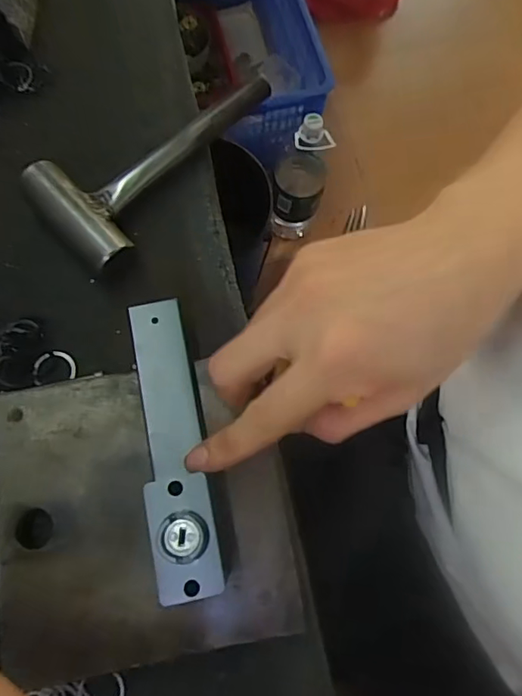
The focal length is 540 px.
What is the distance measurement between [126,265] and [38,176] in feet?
0.24

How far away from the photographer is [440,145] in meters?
1.21

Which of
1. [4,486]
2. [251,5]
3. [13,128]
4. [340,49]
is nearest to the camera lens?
[4,486]

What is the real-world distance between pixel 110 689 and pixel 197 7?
124.0 centimetres

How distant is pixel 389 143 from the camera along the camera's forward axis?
3.955 feet

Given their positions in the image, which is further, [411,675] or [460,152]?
[460,152]

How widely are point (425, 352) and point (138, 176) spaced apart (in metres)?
0.21

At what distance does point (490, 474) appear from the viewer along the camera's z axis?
32.4 centimetres

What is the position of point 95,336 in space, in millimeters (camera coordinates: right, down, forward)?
(-101, -7, 328)

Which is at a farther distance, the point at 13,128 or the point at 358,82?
the point at 358,82

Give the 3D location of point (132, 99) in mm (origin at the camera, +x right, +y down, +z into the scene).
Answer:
(-90, -173, 375)

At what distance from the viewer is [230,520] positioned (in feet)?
0.92

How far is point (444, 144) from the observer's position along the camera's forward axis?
1211 mm

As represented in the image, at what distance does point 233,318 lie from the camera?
1.099 feet

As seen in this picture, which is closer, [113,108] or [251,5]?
[113,108]

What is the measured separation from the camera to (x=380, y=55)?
4.444ft

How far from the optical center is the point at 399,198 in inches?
46.66

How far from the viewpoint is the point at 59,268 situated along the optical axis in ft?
1.12

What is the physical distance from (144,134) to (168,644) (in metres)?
0.31

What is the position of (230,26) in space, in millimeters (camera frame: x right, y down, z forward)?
(-69, -725, 1211)

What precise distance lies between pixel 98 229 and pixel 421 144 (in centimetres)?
107.6

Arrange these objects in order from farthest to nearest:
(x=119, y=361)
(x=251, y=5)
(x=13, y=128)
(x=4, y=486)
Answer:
(x=251, y=5) → (x=13, y=128) → (x=119, y=361) → (x=4, y=486)
